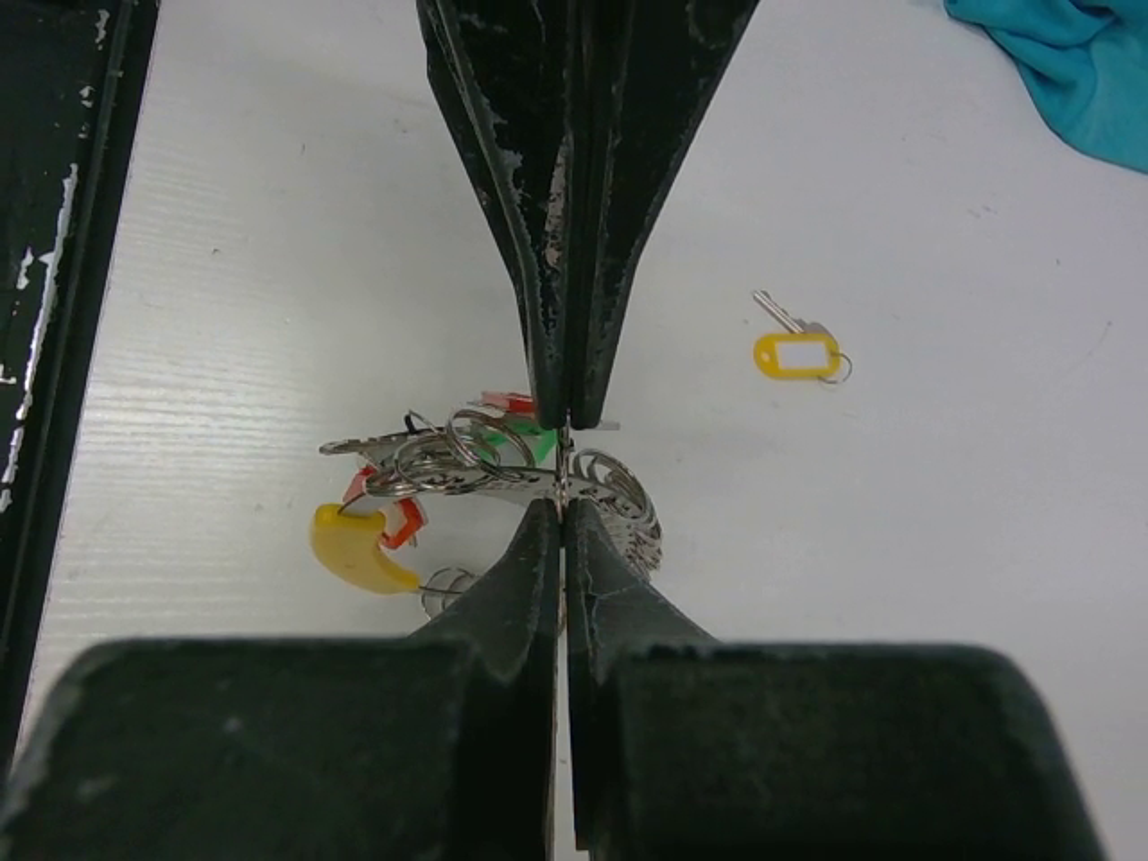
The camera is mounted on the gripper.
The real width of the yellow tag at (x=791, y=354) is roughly 24 mm.
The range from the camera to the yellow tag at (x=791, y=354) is 345 mm.
